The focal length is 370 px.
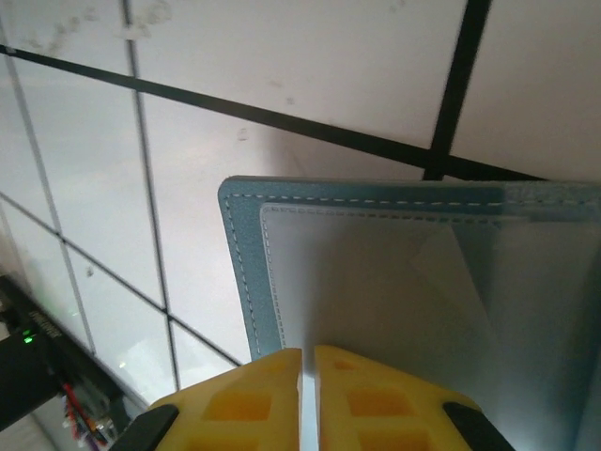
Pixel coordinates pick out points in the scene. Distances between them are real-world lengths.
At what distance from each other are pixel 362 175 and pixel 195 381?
5.68 inches

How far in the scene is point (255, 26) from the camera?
86mm

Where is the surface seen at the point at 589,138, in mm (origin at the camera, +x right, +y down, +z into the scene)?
(45, -14, 57)

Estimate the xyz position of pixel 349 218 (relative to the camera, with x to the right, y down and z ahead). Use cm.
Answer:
(1.0, -0.2, 7.3)

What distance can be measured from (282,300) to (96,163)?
11.6cm

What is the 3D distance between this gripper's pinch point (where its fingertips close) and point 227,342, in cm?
6.3

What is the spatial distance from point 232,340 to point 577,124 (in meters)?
0.126

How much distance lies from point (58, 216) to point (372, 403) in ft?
0.681

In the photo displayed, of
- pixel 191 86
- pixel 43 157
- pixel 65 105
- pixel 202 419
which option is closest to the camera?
pixel 202 419

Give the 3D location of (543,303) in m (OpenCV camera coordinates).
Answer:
(0.043, 0.013, 0.065)

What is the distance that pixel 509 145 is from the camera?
64mm

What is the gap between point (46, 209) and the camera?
216 mm

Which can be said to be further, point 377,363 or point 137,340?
point 137,340

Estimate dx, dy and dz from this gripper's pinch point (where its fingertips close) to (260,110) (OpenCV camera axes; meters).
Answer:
(-0.012, -0.065, 0.001)

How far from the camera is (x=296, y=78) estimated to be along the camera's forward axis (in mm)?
84

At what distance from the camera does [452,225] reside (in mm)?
66

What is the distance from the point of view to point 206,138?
110 mm

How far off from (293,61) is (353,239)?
0.043 meters

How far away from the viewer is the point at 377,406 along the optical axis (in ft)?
0.229

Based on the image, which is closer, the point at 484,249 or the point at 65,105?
the point at 484,249

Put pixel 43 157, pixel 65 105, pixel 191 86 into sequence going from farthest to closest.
1. pixel 43 157
2. pixel 65 105
3. pixel 191 86

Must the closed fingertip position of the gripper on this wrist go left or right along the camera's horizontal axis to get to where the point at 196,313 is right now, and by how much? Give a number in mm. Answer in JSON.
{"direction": "left", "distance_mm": 45}

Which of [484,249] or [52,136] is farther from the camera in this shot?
[52,136]

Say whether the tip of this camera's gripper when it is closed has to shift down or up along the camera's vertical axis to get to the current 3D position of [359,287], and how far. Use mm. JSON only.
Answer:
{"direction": "up", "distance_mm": 22}

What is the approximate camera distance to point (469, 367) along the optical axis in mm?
76

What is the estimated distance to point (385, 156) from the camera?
79 millimetres

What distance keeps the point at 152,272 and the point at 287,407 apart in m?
0.120
